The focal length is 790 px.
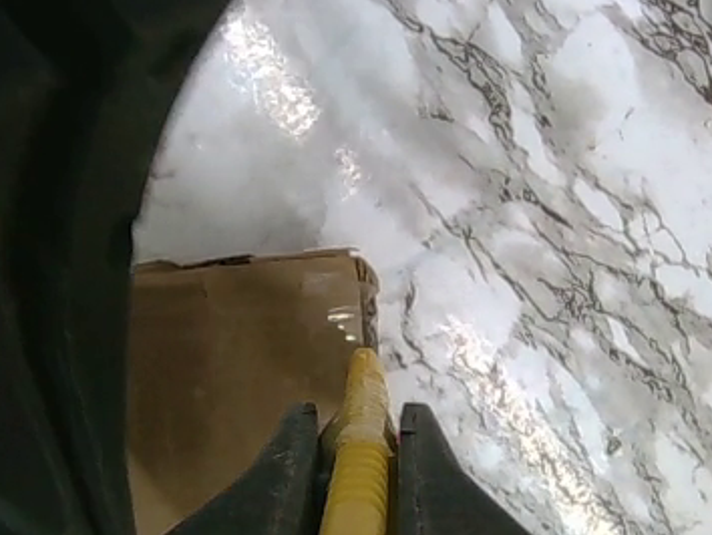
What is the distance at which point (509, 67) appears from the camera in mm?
276

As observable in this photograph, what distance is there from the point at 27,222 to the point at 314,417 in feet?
0.207

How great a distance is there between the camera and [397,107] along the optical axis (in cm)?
27.5

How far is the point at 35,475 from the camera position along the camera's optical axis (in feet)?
0.372

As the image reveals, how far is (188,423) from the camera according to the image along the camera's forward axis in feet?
0.651

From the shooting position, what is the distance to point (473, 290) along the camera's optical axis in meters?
0.276

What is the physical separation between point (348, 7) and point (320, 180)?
0.059 metres

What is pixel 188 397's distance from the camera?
0.199 meters

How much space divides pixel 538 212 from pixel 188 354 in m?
0.138

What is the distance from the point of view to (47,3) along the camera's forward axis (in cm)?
7.7

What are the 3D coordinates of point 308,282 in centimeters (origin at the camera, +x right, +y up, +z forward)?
(-1.2, -0.4, 20.7)

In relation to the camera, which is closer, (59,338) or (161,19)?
(161,19)

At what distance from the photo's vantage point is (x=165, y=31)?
84mm

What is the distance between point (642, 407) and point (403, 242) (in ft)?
0.347

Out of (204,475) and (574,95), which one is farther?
(574,95)

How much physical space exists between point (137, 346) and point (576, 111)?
0.560 ft

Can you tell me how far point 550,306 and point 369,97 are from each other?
0.316 feet

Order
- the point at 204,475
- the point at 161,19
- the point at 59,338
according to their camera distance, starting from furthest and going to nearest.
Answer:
the point at 204,475
the point at 59,338
the point at 161,19

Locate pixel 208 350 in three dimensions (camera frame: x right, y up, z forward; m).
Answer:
(-0.037, -0.021, 0.201)

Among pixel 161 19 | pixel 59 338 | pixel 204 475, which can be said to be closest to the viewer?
pixel 161 19

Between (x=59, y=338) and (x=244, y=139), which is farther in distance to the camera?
(x=244, y=139)

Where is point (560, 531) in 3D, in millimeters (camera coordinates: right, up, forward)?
(74, -96, 278)

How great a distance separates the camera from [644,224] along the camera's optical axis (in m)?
0.279
